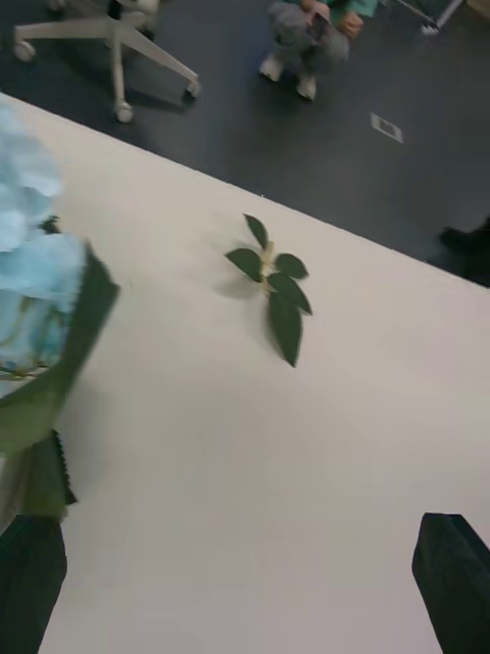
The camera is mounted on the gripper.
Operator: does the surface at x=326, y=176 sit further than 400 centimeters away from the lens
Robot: no
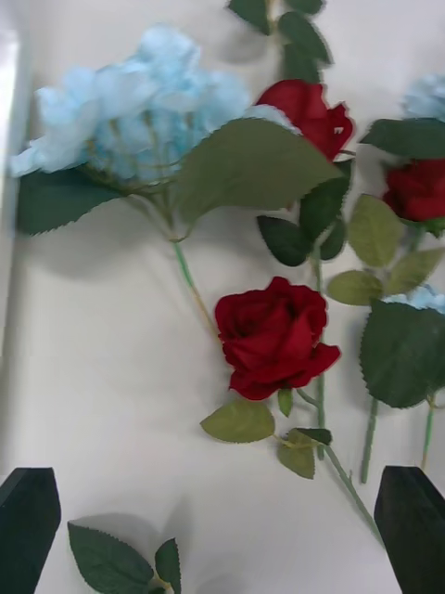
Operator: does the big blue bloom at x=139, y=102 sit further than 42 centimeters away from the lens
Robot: no
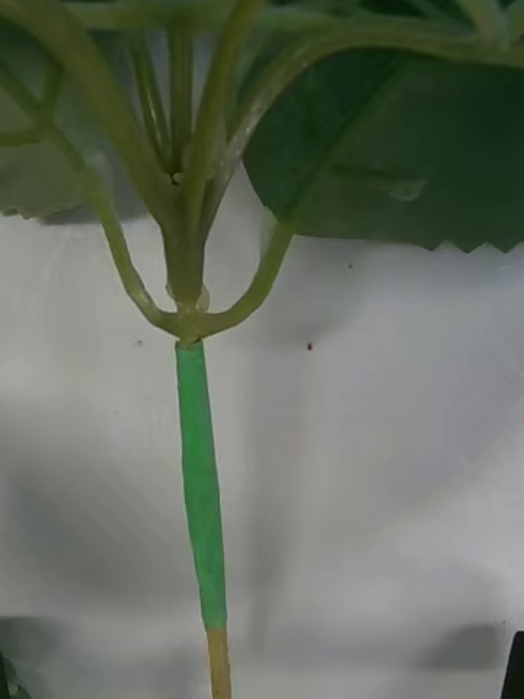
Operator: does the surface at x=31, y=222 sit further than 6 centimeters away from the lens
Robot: yes
